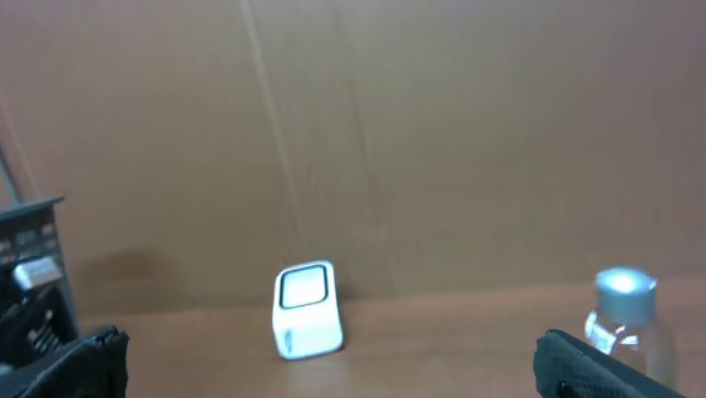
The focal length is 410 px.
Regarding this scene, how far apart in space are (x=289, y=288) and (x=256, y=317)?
0.525ft

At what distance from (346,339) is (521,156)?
352mm

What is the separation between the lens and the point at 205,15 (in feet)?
2.121

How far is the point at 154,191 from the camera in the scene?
2.514ft

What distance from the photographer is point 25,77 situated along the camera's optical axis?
2.591 ft

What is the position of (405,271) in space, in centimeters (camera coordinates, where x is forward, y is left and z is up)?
(65.6, -8.4, -11.7)

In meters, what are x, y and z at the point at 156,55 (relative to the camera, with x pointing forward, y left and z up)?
(0.690, 0.341, 0.247)

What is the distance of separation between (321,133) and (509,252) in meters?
0.336

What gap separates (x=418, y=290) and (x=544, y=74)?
36.3 cm

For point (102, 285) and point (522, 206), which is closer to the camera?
point (522, 206)

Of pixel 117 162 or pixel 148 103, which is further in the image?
pixel 117 162

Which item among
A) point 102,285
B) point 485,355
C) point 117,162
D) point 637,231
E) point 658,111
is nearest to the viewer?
point 485,355

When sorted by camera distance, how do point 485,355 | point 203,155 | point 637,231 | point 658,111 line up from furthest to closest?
point 203,155, point 637,231, point 658,111, point 485,355

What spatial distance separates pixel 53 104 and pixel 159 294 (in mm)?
435

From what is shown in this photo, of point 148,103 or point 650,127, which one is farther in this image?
point 148,103

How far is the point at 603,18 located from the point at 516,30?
10.0cm

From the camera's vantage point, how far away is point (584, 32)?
512mm

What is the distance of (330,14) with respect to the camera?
0.591m

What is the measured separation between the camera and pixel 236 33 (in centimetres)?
63.9

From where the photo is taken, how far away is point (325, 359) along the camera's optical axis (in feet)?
1.743

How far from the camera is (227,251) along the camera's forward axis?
75.0cm

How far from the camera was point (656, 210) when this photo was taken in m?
0.539

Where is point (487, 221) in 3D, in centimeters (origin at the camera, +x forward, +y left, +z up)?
(60.2, -19.7, -3.3)
